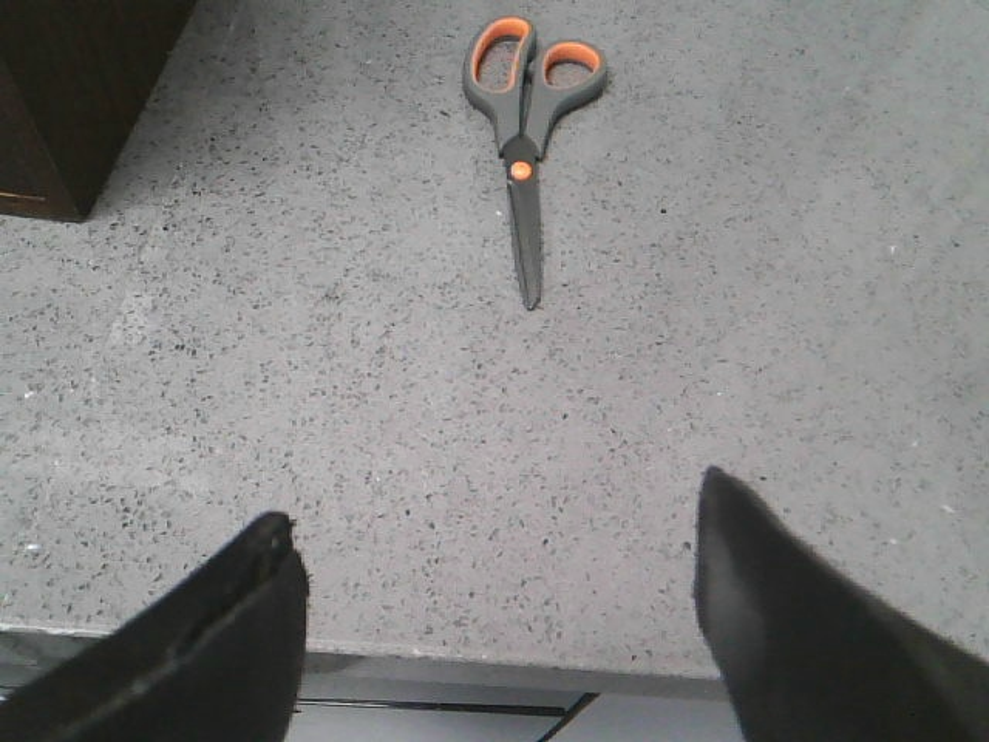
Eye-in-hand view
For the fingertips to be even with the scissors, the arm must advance 325 millimetres.
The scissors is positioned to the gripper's right.
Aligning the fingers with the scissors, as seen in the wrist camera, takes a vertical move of 50 millimetres up.
